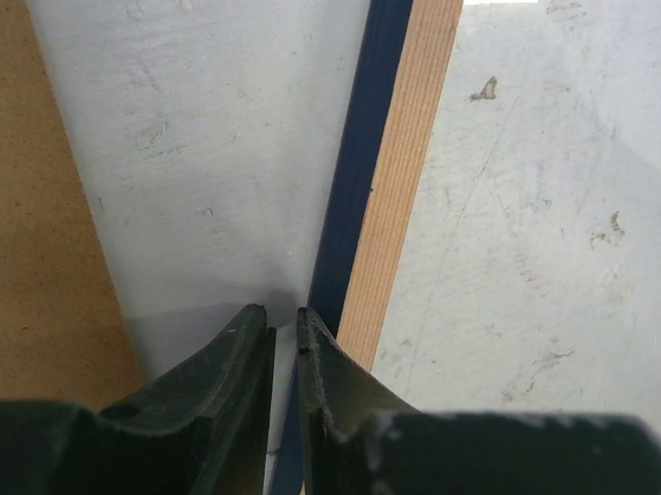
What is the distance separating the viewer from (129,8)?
0.358 feet

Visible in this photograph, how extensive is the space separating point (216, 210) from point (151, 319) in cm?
3.4

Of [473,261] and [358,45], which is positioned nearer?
[358,45]

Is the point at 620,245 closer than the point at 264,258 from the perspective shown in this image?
No

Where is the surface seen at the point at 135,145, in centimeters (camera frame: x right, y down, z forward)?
(-4.6, -2.4, 11.9)

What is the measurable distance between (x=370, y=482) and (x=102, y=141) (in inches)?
4.25

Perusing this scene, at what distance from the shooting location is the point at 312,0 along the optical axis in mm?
128

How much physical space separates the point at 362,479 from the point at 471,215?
0.505ft

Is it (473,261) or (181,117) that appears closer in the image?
(181,117)

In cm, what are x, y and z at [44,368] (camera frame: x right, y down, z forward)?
(-7.1, 3.0, 12.1)

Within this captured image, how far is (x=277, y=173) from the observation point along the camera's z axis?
5.45 inches

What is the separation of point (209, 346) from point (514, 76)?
0.128 metres

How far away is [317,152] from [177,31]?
4.7cm

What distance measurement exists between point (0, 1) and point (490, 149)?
5.51 inches

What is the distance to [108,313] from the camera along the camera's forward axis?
0.125 metres

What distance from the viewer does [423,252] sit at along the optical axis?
0.172 m

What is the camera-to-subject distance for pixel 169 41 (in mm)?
115

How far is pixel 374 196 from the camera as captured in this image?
0.151 m

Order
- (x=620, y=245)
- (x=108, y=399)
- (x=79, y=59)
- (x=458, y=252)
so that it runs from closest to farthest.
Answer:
1. (x=79, y=59)
2. (x=108, y=399)
3. (x=458, y=252)
4. (x=620, y=245)

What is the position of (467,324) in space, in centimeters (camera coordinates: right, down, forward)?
(5.1, 2.9, 19.4)

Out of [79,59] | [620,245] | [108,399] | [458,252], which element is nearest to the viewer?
[79,59]

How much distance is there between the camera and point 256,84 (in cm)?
12.8

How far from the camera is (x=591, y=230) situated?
21.1 centimetres
